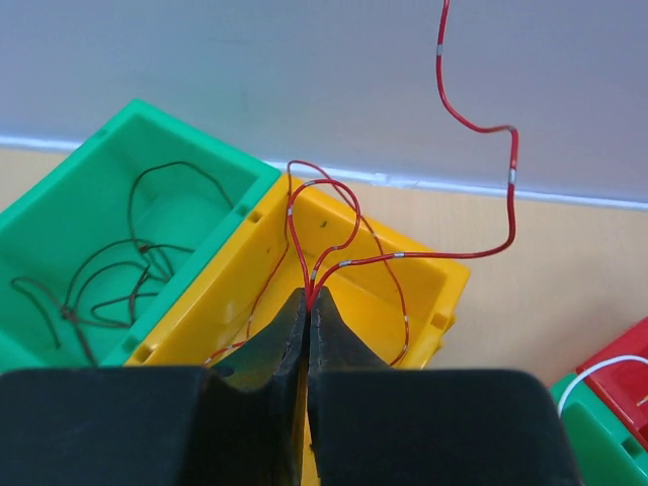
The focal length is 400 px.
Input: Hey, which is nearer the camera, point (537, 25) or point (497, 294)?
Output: point (537, 25)
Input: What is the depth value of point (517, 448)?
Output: 3.0 centimeters
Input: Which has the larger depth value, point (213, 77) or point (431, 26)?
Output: point (213, 77)
